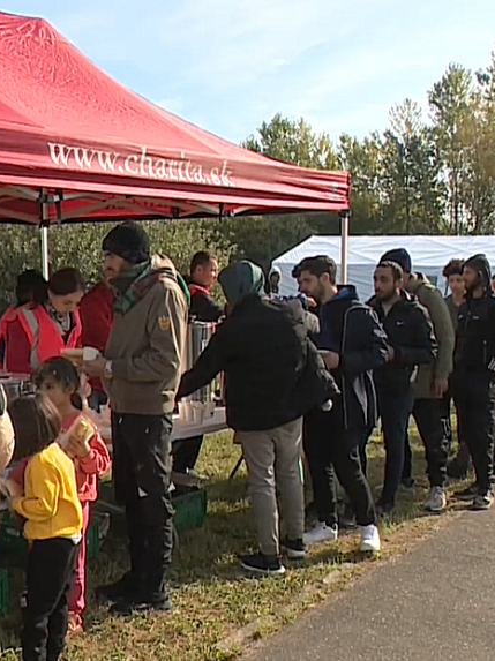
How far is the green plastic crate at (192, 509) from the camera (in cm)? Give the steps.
Endpoints: (190, 488), (190, 529)
Actual size: about 26.1 cm
Apparent size = 529 - 488 = 41 px
Focal length: about 870 px
Depth = focal length * actual size / apparent size = 870 * 26.1 / 41 = 553.8 cm
